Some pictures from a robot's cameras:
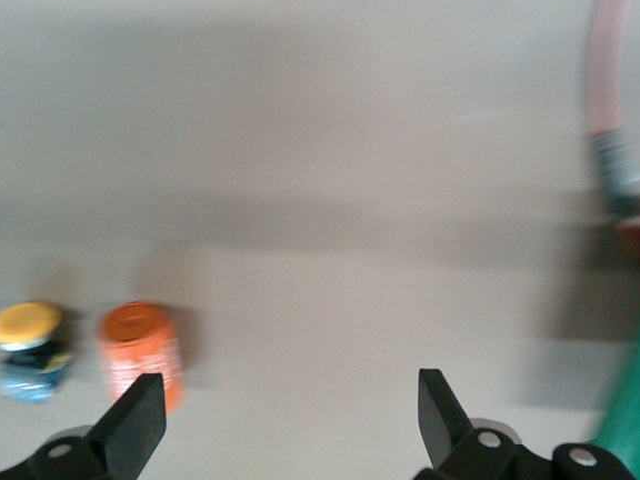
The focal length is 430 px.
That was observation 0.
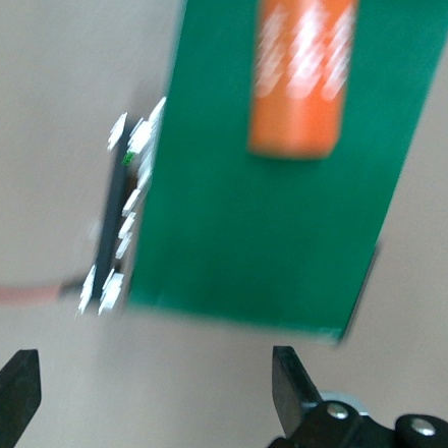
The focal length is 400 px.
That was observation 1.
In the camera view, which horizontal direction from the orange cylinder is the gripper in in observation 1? left
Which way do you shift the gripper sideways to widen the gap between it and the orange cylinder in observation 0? right
